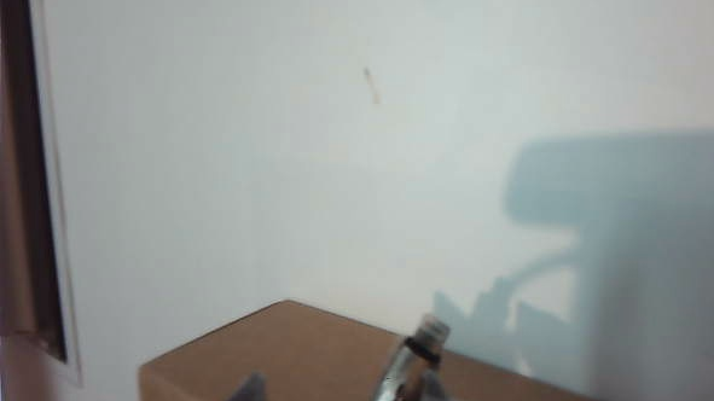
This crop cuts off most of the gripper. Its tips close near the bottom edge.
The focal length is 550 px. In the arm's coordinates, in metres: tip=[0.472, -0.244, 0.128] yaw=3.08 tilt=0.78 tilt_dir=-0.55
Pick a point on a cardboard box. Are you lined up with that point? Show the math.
Cardboard box: pixel (320, 359)
Spot straight below the gripper: (563, 270)
Gap right in the image: about -0.065 m
Gap up in the image: about -0.038 m
Image right, in the arm's axes = (cos(yaw), sin(yaw)) = (cos(3.08), sin(3.08)) = (-0.998, 0.062)
Image up, in the arm's axes = (-sin(yaw), cos(yaw)) = (-0.062, -0.998)
Move = gap right * image right + gap up * image up = -0.065 * (-0.998, 0.062) + (-0.038) * (-0.062, -0.998) = (0.067, 0.034) m
Target = tip + move = (0.472, -0.244) + (0.067, 0.034) = (0.539, -0.210) m
Distance to move = sqrt(0.067^2 + 0.034^2) = 0.075 m
Lined up (within 0.02 m)? 0.075 >= 0.02, so no
